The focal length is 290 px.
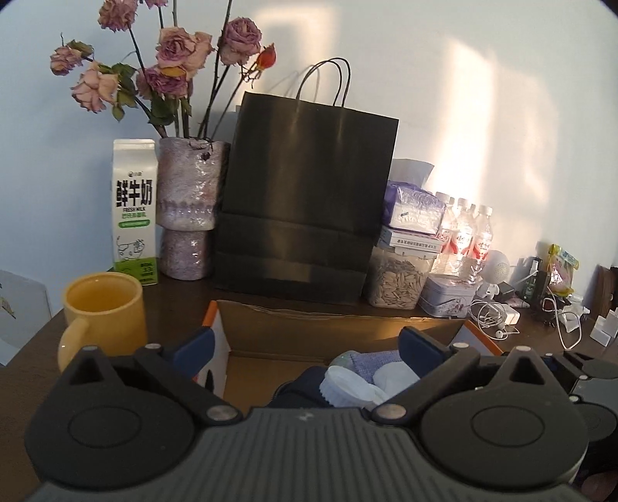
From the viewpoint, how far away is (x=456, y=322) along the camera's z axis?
0.35 m

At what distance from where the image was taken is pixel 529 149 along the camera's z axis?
21.66 inches

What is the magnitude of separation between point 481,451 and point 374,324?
0.29 metres

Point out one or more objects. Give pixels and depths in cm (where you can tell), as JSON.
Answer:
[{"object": "lid", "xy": [344, 386], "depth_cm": 18.8}, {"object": "black paper bag", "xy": [305, 201], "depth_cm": 45.2}, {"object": "milk carton", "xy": [134, 211], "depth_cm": 37.4}, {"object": "yellow mug", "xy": [102, 311]}]

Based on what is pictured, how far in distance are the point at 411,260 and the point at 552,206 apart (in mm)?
575

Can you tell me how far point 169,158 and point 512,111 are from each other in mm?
769

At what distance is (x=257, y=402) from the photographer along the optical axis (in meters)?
0.26

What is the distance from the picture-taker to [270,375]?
29.7 centimetres

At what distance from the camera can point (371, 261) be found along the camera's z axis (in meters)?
0.51

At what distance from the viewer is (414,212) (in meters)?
0.44

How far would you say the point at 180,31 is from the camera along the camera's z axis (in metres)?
0.25

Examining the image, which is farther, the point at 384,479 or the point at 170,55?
the point at 170,55

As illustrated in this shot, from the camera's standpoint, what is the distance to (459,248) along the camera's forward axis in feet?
1.84

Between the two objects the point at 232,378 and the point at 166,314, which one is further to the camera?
the point at 166,314

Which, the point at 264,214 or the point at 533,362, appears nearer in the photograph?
the point at 533,362

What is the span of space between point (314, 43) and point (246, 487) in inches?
24.48

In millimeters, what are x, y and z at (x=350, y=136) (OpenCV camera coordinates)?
(68, -190, 424)

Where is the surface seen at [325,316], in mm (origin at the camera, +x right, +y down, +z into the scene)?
(20, 65, 317)
